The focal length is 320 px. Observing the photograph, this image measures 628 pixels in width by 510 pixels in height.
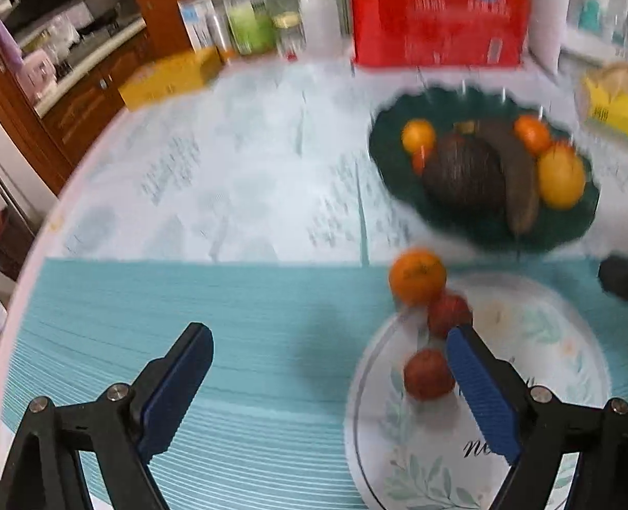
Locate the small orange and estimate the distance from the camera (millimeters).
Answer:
(416, 276), 193 millimeters

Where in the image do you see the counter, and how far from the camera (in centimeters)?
(225, 180), 31.6 centimeters

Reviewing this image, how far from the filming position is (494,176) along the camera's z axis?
0.208m

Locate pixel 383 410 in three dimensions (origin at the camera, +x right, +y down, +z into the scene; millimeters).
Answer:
(43, 100, 181)

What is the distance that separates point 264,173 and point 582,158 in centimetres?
34.2

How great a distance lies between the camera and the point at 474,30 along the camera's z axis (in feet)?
1.053

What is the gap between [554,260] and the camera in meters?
0.210

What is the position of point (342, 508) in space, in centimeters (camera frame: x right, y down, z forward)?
(1.6, 15.8, 14.9)

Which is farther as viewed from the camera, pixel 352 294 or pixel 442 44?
pixel 442 44

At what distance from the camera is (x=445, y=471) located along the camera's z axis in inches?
5.95

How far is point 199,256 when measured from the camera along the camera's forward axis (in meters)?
0.268

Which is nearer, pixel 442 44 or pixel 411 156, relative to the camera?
pixel 411 156

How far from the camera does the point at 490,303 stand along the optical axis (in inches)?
8.05

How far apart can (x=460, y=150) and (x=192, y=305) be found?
0.795 feet

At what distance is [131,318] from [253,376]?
0.423ft

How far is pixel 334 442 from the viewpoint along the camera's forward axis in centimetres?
17.5

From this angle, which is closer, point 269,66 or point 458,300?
point 458,300

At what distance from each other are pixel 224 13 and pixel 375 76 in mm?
298

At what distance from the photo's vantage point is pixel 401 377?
191 mm
